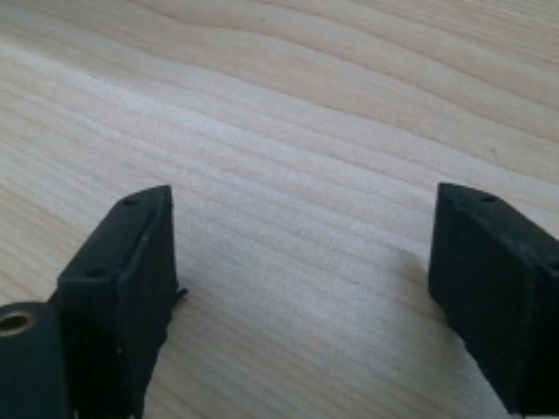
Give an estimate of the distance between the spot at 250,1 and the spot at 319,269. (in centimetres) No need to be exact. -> Roughly 9 cm in a straight line.
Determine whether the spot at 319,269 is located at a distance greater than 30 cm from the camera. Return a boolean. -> false
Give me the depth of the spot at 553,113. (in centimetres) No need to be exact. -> Close to 13 cm.
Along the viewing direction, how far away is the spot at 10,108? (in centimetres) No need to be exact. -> It's roughly 13 cm from the lens.
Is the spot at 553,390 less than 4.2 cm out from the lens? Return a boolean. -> false
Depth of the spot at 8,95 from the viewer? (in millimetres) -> Around 131 mm.
